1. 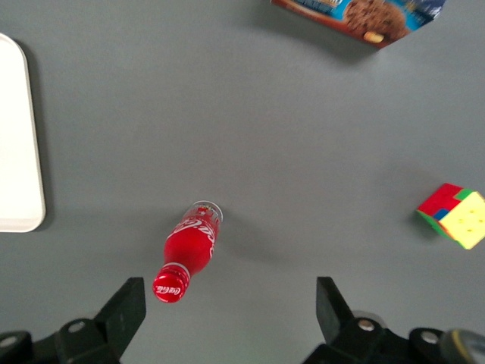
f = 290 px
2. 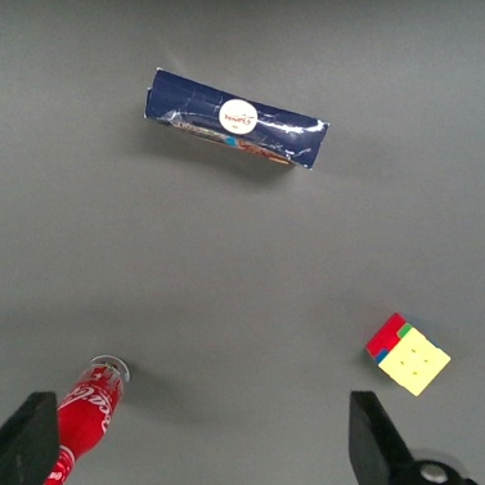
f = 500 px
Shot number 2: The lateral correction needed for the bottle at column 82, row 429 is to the left.
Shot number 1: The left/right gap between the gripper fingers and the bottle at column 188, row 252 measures 1.9 inches to the left.
